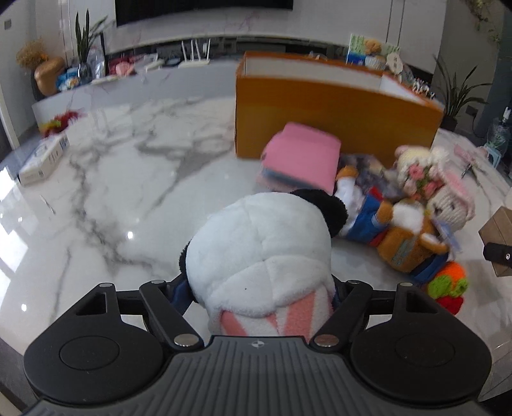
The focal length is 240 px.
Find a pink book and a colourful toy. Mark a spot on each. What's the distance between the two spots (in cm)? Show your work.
Pink book: pixel (302, 157), depth ~ 22.9 cm
Colourful toy: pixel (61, 120), depth ~ 45.5 cm
Offset across the image ~ 62.1 cm
Depth offset = 45.5 - 22.9 = 22.6 cm
Straight-line distance = sqrt(offset across the image**2 + depth offset**2) = sqrt(62.1**2 + 22.6**2) = 66.1 cm
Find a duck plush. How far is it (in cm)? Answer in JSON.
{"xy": [362, 205], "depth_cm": 19.1}
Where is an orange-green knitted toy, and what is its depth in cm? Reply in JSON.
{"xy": [448, 282], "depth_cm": 14.6}
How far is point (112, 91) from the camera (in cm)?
129.8
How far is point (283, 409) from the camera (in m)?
0.037
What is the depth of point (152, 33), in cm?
122.2
